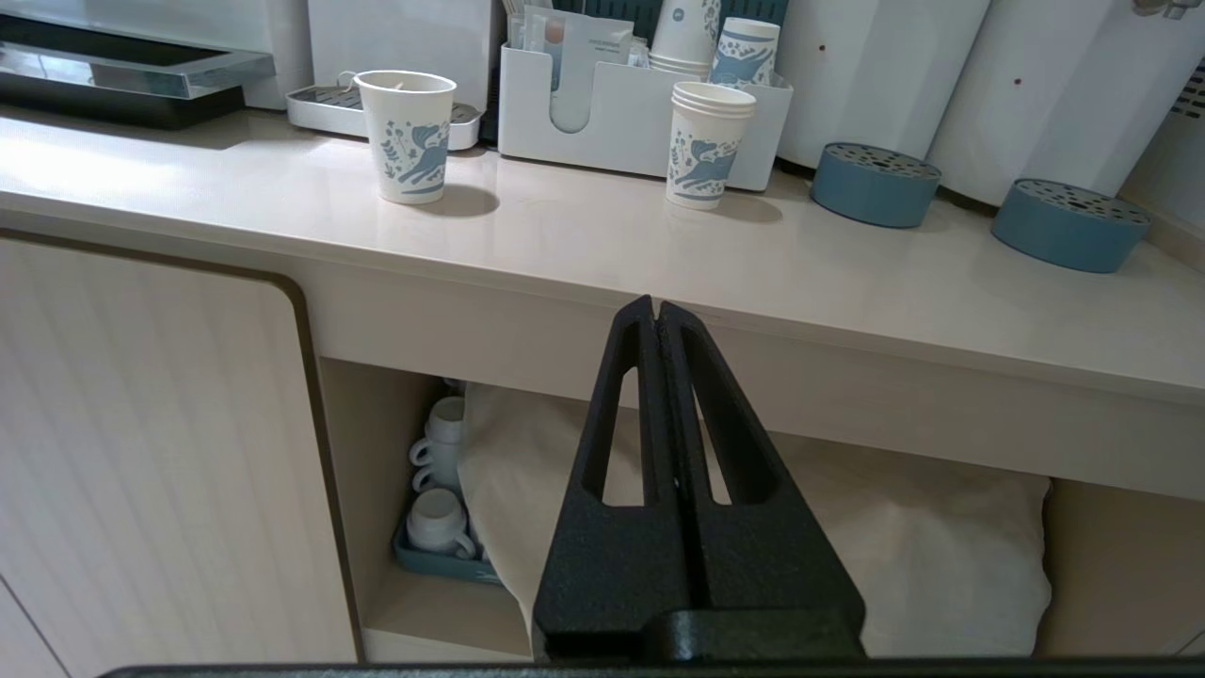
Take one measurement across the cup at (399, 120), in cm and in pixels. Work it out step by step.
Real size: about 10.9 cm
Edge pixels: (390, 200), (406, 71)
Size in pixels = sqrt((406 - 390)^2 + (200 - 71)^2) = 130 px
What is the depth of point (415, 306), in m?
0.453
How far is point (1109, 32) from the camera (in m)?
0.575
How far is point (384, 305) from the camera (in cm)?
45.7
